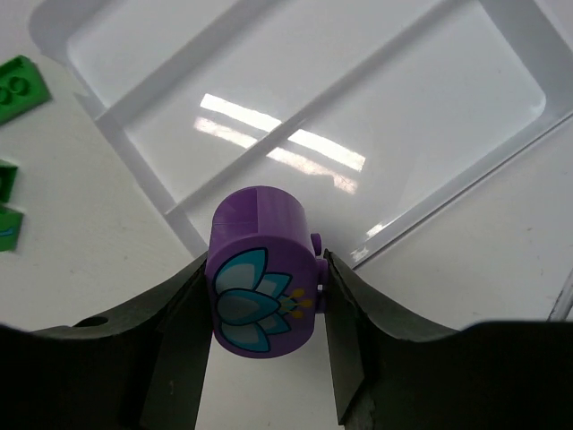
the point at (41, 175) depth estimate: 28 cm
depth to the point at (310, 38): 25 cm
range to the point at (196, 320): 11 cm
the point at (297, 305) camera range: 12 cm
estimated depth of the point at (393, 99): 25 cm
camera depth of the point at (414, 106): 25 cm
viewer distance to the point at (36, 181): 28 cm
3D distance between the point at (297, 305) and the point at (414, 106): 19 cm
